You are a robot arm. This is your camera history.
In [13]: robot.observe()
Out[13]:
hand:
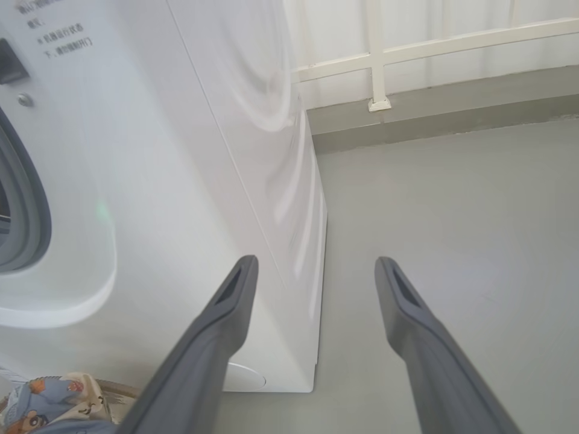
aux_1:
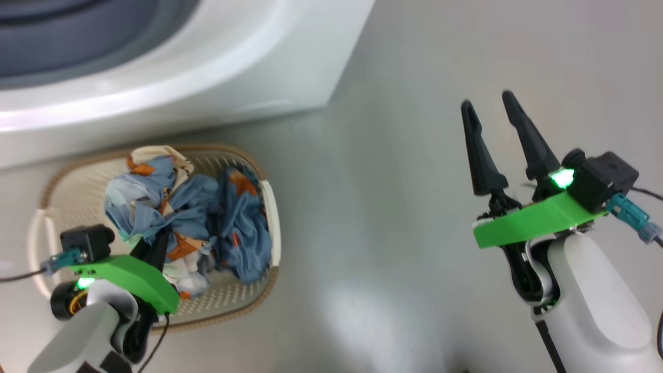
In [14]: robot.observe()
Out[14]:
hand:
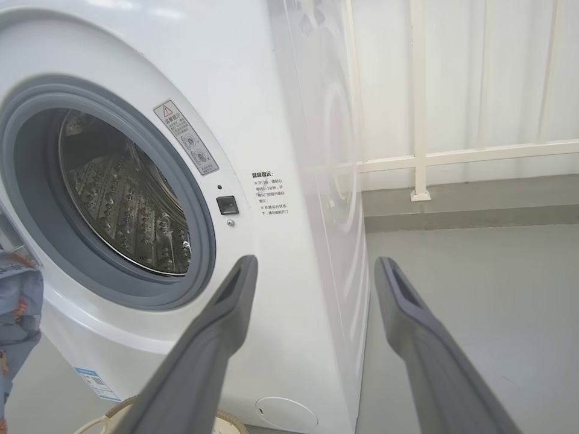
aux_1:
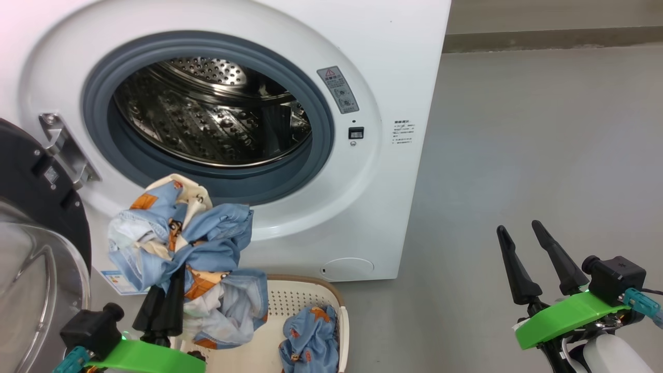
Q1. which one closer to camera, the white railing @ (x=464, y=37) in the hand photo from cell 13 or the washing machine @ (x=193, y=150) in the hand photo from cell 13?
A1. washing machine

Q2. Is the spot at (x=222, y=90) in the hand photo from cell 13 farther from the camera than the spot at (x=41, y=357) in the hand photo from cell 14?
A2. no

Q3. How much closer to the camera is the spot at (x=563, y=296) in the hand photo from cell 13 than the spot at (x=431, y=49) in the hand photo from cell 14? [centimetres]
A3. 45.3

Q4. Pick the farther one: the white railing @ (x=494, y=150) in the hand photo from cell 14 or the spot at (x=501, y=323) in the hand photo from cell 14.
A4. white railing @ (x=494, y=150) in the hand photo from cell 14

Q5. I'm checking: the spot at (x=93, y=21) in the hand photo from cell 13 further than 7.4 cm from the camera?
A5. yes

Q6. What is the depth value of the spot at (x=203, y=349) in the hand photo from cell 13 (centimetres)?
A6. 6.7

